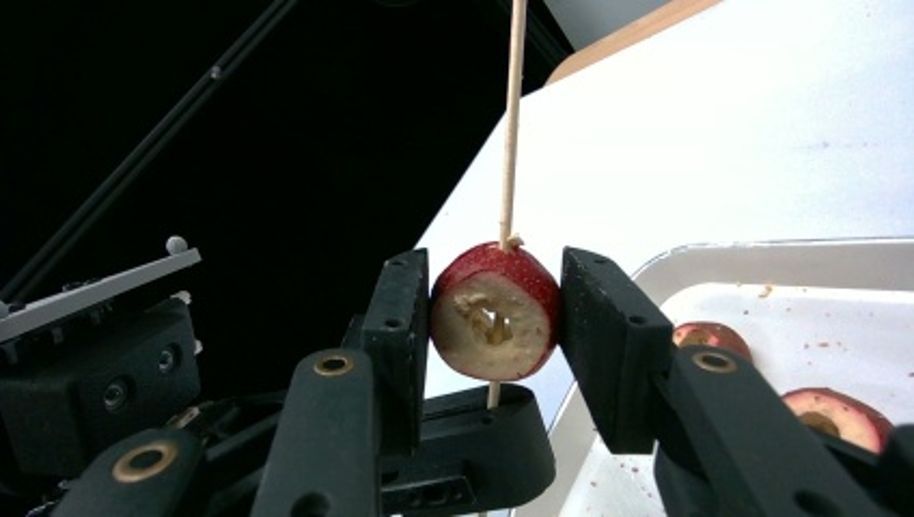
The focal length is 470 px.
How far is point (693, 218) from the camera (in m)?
0.232
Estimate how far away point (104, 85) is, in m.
0.969
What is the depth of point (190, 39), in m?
1.041
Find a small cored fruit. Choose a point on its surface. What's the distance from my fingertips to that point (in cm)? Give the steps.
Where the fingertips would meet: pixel (493, 285), depth ≈ 11.2 cm
Small cored fruit: pixel (496, 296), depth ≈ 8.4 cm
Forward = object depth - fingertip depth = 8.4 - 11.2 = -2.8 cm
Right of the fingertips ≈ -0.2 cm
Down from the fingertips ≈ 0.0 cm
Distance = sqrt(forward^2 + right^2 + down^2) = sqrt((-2.8)^2 + (-0.2)^2 + 0.0^2) = 2.8 cm
